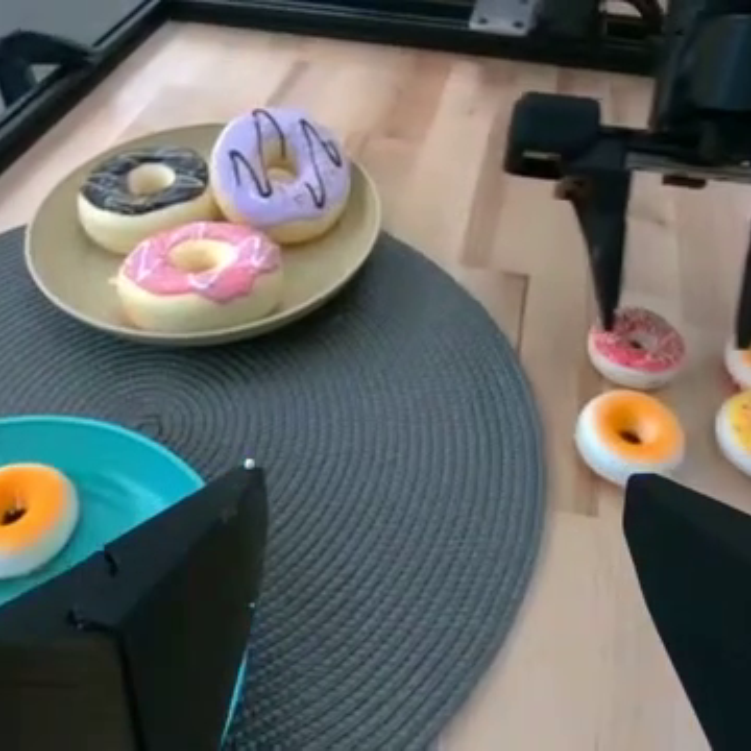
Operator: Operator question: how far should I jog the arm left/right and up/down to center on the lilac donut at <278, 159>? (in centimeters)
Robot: Left by 7.9 centimeters, up by 4.3 centimeters.
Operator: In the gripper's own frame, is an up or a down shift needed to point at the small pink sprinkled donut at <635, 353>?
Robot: Down.
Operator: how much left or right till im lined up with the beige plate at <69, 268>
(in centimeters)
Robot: Left by 19.1 centimeters.
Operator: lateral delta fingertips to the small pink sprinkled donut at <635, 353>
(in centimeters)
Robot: Right by 10.8 centimeters.
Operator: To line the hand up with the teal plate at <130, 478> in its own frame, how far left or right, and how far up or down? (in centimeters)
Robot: Left by 12.3 centimeters, down by 8.1 centimeters.
